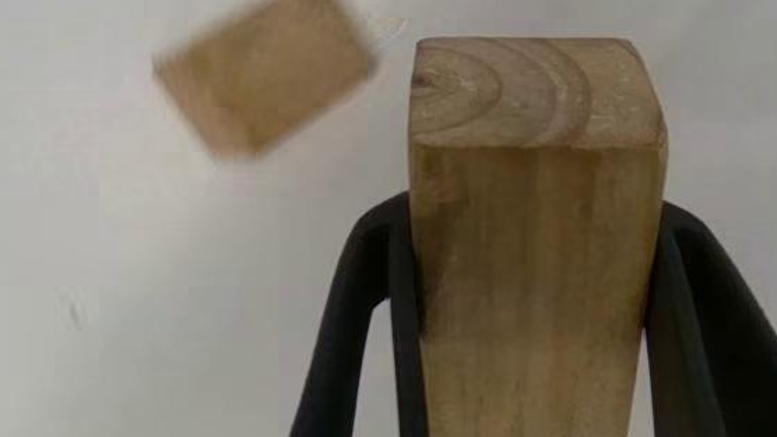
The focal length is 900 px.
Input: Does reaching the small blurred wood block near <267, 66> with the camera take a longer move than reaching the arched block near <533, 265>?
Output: yes
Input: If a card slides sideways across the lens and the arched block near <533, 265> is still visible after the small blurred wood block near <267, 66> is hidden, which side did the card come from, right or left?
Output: left
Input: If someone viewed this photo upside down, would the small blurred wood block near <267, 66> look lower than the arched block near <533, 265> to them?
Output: yes
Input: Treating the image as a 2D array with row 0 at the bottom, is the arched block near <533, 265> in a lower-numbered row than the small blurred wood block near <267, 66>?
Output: yes
